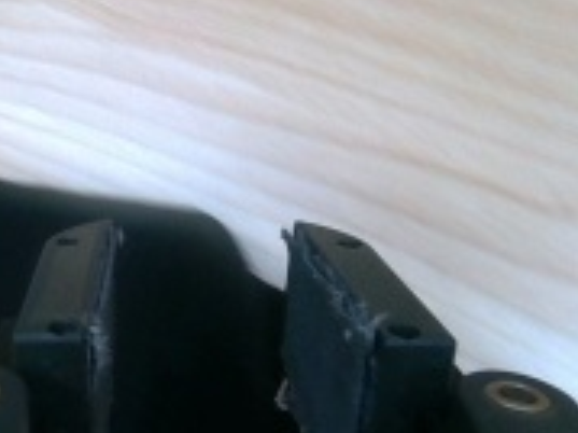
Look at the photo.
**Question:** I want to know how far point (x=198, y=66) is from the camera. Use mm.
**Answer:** 193 mm

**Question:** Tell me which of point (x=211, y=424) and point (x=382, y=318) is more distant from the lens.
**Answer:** point (x=211, y=424)

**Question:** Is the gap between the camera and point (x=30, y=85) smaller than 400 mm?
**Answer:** yes

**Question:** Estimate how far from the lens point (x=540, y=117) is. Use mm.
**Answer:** 192 mm

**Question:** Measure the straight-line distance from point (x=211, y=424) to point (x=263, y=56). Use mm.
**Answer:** 100 mm

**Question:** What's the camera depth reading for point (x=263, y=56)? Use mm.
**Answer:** 195 mm

